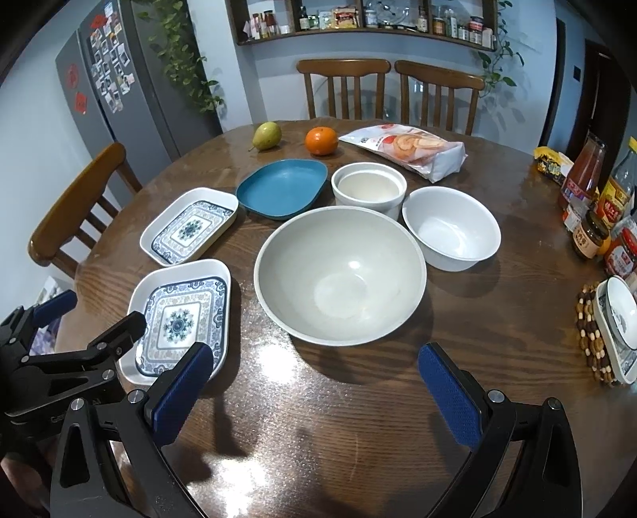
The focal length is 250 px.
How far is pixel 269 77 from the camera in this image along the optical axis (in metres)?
1.100

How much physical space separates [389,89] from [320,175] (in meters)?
1.130

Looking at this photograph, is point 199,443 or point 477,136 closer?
point 199,443

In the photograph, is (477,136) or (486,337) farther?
(477,136)

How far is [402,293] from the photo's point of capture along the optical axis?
201 millimetres

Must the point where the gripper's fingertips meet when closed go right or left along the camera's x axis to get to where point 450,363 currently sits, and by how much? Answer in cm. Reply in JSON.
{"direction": "right", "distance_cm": 5.5}

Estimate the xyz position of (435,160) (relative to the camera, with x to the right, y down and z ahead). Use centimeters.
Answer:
(17.8, -16.7, 30.8)

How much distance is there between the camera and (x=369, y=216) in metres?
0.233

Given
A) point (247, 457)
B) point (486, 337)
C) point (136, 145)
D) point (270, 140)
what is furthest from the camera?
point (136, 145)

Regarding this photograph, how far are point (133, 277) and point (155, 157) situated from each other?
112.5cm

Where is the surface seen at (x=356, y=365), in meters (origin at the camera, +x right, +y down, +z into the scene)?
(0.036, 0.081, 0.204)

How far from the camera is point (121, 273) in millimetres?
309

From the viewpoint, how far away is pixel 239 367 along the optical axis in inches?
8.35

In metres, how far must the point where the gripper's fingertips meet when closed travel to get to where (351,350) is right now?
0.095

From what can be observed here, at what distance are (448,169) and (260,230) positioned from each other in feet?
1.015

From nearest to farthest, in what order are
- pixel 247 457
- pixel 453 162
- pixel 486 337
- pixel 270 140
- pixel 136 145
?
pixel 247 457 < pixel 486 337 < pixel 453 162 < pixel 270 140 < pixel 136 145

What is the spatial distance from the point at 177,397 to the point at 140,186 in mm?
783

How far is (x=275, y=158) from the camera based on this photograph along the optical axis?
443mm

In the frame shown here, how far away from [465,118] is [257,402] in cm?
151.9

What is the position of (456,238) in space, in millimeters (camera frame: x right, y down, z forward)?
(175, -43, 269)

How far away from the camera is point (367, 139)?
40.5 centimetres

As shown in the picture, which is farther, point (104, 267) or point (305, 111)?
point (305, 111)

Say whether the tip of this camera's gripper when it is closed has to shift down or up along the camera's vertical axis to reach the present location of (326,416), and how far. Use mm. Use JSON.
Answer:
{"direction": "down", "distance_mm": 82}

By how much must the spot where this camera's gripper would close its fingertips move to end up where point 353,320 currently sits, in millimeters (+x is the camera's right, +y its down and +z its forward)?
(34, 9, 99)

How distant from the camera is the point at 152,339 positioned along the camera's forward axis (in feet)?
0.766

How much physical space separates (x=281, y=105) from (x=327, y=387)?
1.565 meters

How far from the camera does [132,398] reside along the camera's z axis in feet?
0.198
